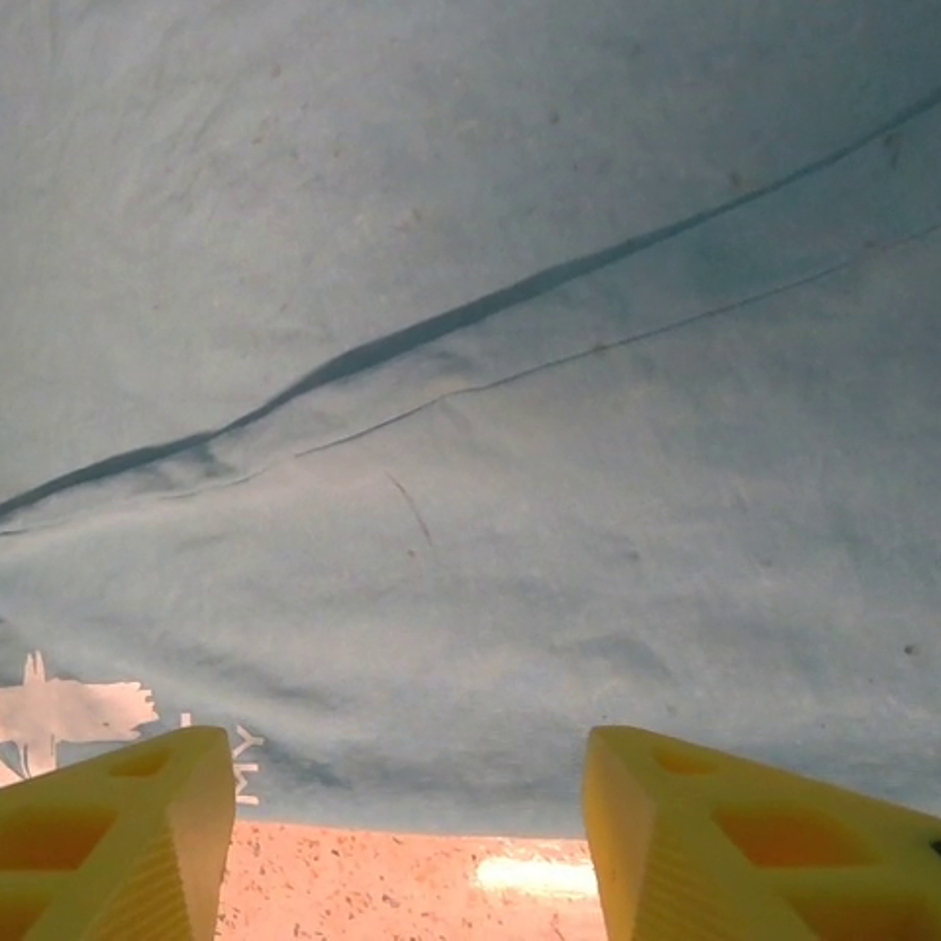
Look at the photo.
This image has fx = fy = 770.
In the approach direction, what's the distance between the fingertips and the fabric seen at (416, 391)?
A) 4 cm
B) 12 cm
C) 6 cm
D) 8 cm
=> B
